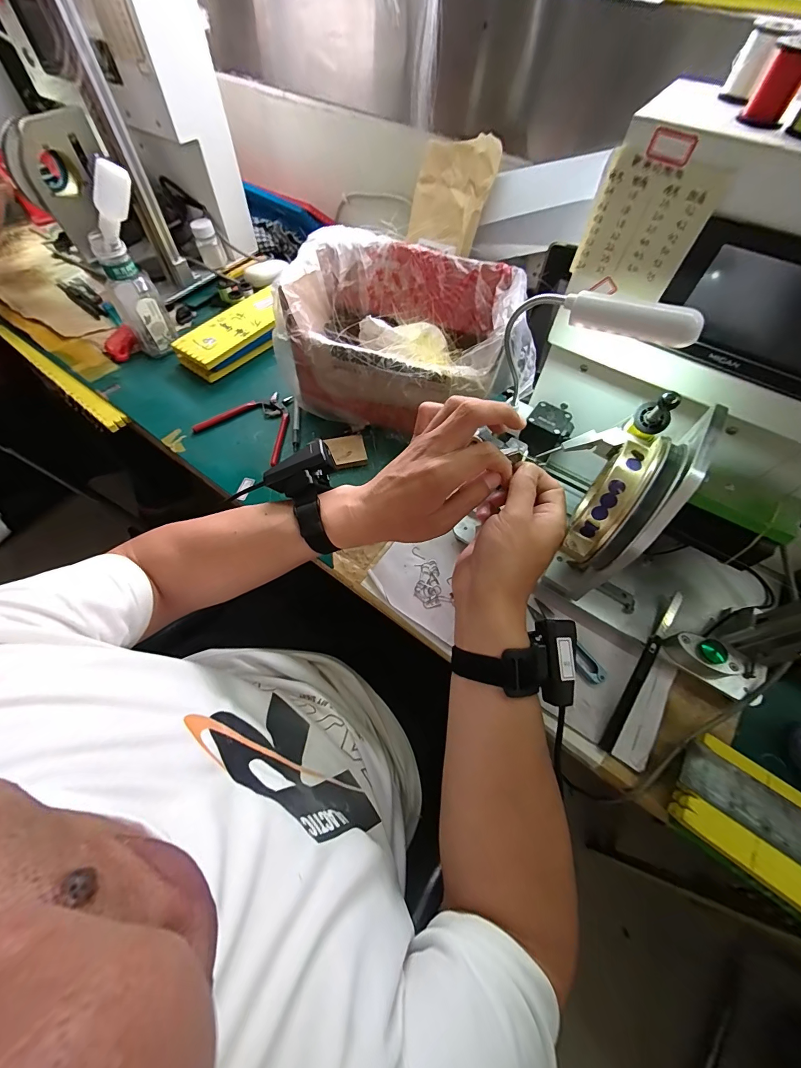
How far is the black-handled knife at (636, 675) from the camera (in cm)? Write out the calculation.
Edge pixels: (678, 592), (603, 750)
Real size parallel to the image plane ≈ 18.0 cm
Size in pixels = √((678 - 603)² + (750 - 592)²) = 175 px
Focal length ≈ 380 px
Depth = focal length · real size / size in pixels = 380 · 18.0 / 175 = 39.1 cm
